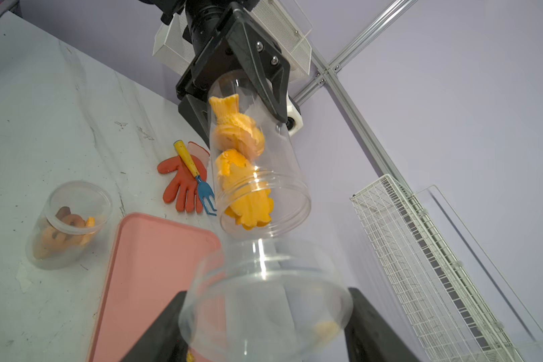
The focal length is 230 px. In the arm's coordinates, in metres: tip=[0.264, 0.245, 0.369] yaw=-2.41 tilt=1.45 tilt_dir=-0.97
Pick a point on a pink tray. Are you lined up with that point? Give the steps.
Pink tray: at (159, 248)
Spot straight below the gripper: (265, 302)
Offset right in the image ≈ 0.052 m (as if seen from straight overhead; perspective puts the point's pixel left of the landing spot)
Offset up in the image ≈ 0.221 m
Image right, in the arm's axes = (cos(yaw), sin(yaw)) = (cos(-2.41), sin(-2.41)) = (-0.744, -0.668)
Image up, in the arm's axes = (-sin(yaw), cos(yaw)) = (0.668, -0.744)
Move = offset right × image right + offset up × image up = 0.052 × (-0.744, -0.668) + 0.221 × (0.668, -0.744) = (0.109, -0.199) m
Goal = tip + move = (0.264, 0.245) + (0.109, -0.199) = (0.373, 0.046) m
Length of the move = √(0.109² + (-0.199)²) = 0.227 m
Lined up (within 0.02 m)? 0.227 ≥ 0.02, so no
